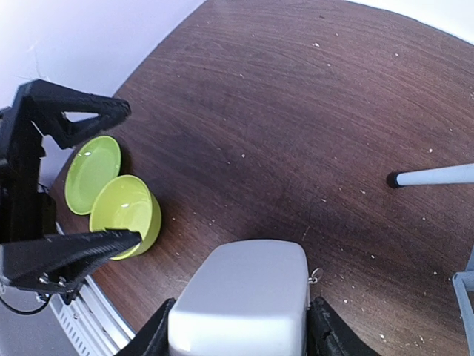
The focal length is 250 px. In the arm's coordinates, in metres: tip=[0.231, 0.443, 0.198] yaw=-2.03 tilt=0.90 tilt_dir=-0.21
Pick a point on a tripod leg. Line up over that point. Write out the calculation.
Tripod leg: at (455, 174)
Going straight down, the gripper lands at: (244, 311)
Gap right in the picture ≈ 0.145 m
Gap up in the picture ≈ 0.070 m
Picture right, in the arm's axes = (cos(yaw), sin(yaw)) = (cos(-2.03), sin(-2.03)) = (-0.443, -0.896)
Picture up, in the arm's axes = (-sin(yaw), cos(yaw)) = (0.896, -0.443)
Move = gap right * picture right + gap up * picture up = 0.145 * (-0.443, -0.896) + 0.070 * (0.896, -0.443) = (-0.002, -0.161) m
Target = tip + move = (0.231, 0.443) + (-0.002, -0.161) = (0.229, 0.282) m
Distance to move = sqrt((-0.002)^2 + (-0.161)^2) = 0.161 m
Lined up already (within 0.02 m)? 0.161 >= 0.02, so no
